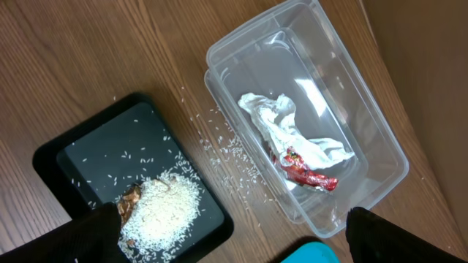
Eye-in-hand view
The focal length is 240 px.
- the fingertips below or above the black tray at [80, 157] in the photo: below
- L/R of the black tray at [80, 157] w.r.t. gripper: left
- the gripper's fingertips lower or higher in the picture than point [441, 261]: higher
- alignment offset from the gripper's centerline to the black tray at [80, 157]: 0.242 m to the left, then 0.125 m down
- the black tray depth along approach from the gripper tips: 0.243 m
